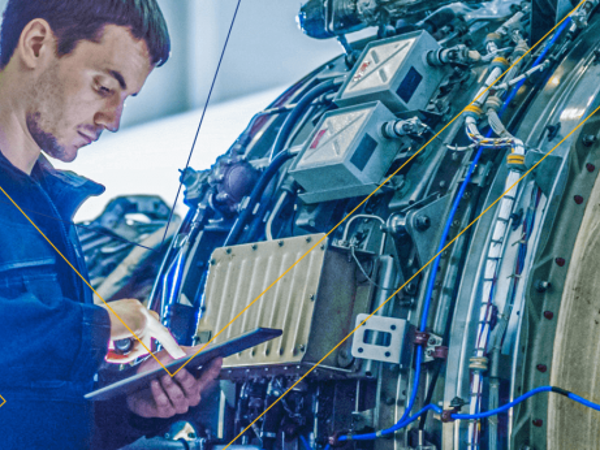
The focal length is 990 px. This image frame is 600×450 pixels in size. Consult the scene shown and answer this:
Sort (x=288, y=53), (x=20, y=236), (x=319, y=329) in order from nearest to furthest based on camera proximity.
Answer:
1. (x=20, y=236)
2. (x=319, y=329)
3. (x=288, y=53)

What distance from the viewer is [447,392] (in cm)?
316

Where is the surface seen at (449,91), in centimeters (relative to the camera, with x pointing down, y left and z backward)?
(-51, -57, -380)

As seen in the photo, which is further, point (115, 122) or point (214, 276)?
point (214, 276)

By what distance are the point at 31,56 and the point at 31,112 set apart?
0.16m

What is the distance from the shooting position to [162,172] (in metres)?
3.46

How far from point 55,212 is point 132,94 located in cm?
44

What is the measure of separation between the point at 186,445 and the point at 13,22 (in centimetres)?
157

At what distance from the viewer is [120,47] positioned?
2.97m

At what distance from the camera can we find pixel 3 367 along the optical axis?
108 inches

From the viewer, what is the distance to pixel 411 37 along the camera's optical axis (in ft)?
12.5

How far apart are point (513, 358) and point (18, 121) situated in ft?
5.31

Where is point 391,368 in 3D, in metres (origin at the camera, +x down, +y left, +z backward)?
(0.48, -0.30, -3.34)

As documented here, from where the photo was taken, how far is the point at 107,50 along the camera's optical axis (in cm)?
294

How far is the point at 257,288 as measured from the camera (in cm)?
351

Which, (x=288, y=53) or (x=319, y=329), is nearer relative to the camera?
(x=319, y=329)

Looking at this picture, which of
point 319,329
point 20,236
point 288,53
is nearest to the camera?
point 20,236

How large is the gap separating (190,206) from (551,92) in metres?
1.52

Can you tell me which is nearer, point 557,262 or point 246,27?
point 557,262

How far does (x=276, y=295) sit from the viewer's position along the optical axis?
3.43 meters

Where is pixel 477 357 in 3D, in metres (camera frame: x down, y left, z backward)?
(0.40, -0.54, -3.04)

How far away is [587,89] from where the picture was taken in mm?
3226

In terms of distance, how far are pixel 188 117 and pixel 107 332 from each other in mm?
831
